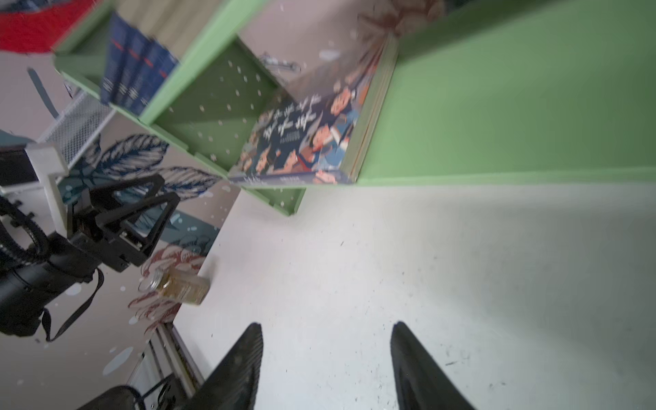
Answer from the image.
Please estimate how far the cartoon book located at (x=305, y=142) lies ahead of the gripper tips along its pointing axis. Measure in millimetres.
193 millimetres
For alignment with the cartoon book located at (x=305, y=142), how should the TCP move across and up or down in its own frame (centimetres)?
Left by 2.1 centimetres / up by 2.7 centimetres
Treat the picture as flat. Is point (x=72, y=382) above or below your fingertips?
Below
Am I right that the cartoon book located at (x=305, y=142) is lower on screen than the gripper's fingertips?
No
